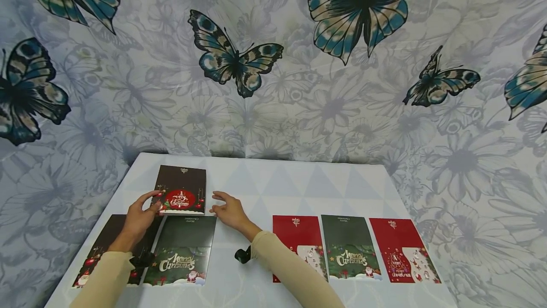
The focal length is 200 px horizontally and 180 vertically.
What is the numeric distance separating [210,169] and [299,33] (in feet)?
1.835

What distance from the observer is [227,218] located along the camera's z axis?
0.505 m

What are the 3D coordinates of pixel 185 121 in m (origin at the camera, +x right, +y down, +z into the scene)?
(-0.286, -0.118, 0.635)

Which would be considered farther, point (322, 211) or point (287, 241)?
point (322, 211)

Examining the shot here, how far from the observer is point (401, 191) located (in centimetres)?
75.6

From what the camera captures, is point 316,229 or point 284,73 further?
point 316,229

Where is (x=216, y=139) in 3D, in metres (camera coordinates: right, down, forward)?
(-0.225, -0.064, 0.772)

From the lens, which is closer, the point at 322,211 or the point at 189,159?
the point at 322,211

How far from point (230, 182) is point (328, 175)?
379 mm

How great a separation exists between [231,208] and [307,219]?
0.887 feet

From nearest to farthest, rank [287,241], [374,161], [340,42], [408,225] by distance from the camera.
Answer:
[340,42] → [287,241] → [408,225] → [374,161]

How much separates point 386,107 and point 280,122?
1.097ft

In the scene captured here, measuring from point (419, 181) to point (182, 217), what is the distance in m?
0.786

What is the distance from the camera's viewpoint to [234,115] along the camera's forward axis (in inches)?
26.56

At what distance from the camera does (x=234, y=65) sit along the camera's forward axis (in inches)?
20.28

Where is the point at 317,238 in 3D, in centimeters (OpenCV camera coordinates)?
(13.4, 28.8, 61.0)

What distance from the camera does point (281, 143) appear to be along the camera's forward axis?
765mm

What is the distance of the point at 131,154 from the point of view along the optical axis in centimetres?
74.6

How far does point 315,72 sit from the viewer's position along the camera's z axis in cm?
51.0

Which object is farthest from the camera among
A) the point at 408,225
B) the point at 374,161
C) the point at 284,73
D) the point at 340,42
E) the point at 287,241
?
the point at 374,161

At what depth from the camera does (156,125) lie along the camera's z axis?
0.628 meters

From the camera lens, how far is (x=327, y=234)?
0.940m

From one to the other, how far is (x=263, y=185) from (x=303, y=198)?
15.3cm
